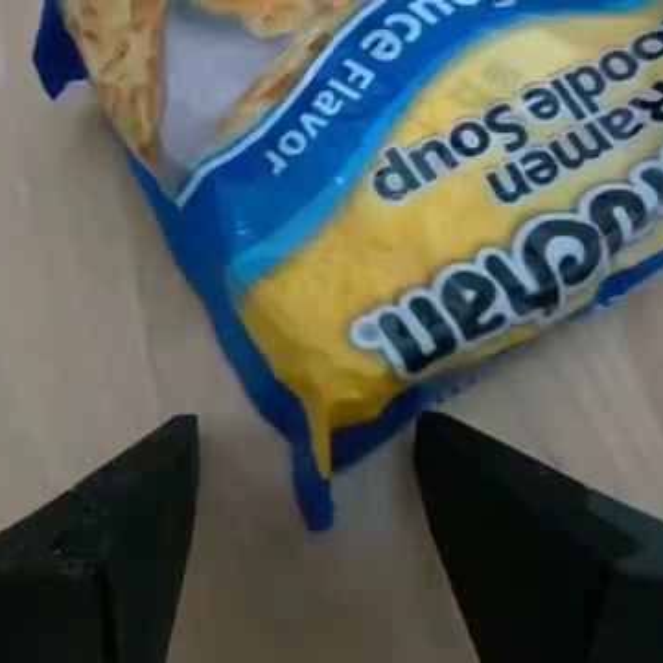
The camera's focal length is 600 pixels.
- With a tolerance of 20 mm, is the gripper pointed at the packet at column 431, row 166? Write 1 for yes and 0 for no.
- 0
